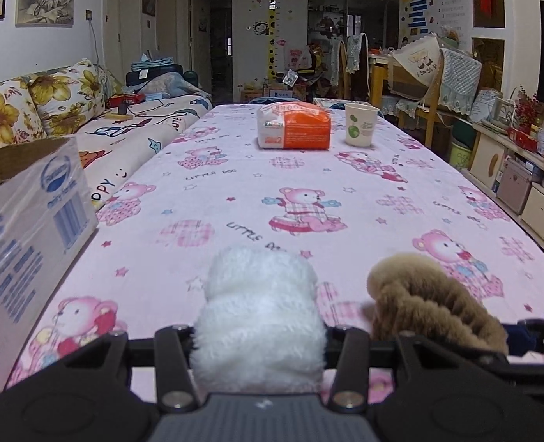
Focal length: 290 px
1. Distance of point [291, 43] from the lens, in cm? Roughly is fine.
330 cm from the camera.
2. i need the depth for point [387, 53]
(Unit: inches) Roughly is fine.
67 in, roughly.
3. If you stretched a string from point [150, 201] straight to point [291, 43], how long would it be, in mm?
Around 3798 mm.
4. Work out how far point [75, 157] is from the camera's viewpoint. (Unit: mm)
Somewhere near 207 mm.
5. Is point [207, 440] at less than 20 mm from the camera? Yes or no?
No.
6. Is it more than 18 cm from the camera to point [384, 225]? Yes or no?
Yes.
